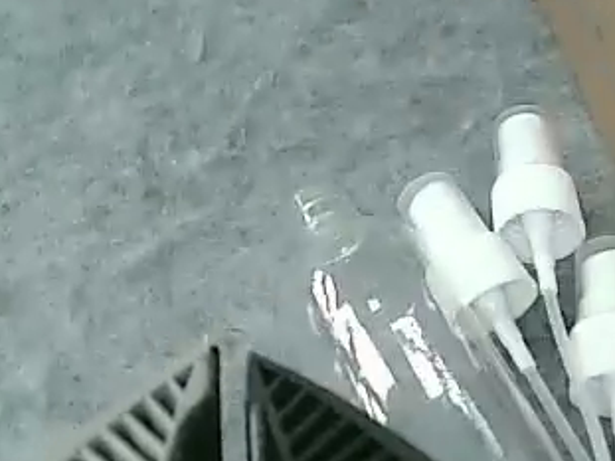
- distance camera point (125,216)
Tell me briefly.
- Point (125,216) sits about 29.2 centimetres away.
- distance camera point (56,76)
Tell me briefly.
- Point (56,76) sits about 33.8 centimetres away.
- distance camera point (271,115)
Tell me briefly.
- Point (271,115) sits about 31.3 centimetres away.
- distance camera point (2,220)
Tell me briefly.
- Point (2,220) sits about 29.9 centimetres away.
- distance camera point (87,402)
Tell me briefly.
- Point (87,402) sits about 25.6 centimetres away.
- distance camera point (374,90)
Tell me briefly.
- Point (374,90) sits about 31.7 centimetres away.
